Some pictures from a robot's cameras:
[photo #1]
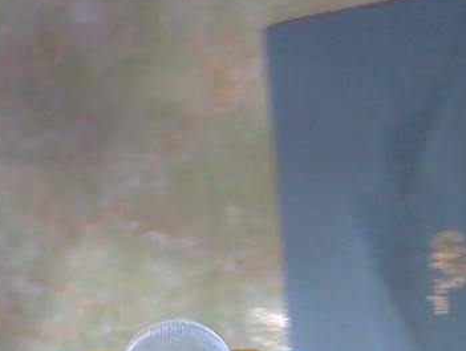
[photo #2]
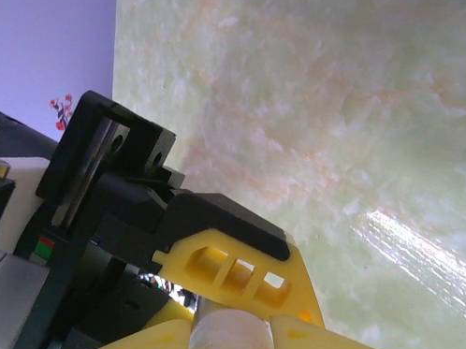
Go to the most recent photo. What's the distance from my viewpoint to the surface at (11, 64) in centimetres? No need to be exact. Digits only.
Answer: 59
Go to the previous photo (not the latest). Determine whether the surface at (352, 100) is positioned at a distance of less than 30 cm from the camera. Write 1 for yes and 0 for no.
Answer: 1
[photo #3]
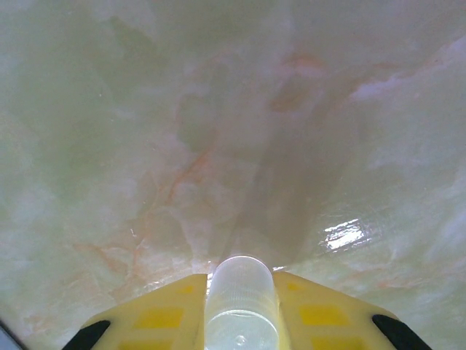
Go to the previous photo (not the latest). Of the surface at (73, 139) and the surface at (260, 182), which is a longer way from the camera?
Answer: surface at (260, 182)
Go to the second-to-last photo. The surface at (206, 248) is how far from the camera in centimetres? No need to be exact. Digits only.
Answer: 11
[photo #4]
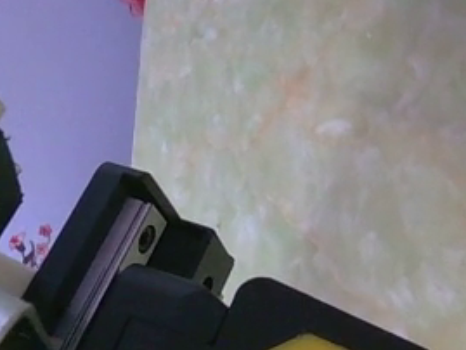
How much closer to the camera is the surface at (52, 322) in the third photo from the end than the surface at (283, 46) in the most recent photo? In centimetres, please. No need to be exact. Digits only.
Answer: 28
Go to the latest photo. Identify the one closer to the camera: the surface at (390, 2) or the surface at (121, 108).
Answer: surface at (390, 2)
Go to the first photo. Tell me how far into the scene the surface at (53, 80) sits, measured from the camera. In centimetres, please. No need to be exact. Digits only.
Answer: 35
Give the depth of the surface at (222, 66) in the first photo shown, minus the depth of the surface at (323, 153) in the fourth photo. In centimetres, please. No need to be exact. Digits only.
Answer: -8
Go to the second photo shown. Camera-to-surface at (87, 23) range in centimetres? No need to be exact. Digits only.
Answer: 63
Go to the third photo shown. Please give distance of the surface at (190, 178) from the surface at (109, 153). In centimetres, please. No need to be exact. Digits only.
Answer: 3
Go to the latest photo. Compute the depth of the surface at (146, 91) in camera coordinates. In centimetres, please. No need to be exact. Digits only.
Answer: 59
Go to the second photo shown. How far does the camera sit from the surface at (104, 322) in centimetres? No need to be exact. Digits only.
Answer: 11
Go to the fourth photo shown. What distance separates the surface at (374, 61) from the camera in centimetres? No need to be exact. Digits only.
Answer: 30
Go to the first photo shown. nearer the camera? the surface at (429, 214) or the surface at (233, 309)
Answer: surface at (429, 214)
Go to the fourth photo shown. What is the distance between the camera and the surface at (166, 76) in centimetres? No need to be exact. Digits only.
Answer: 54
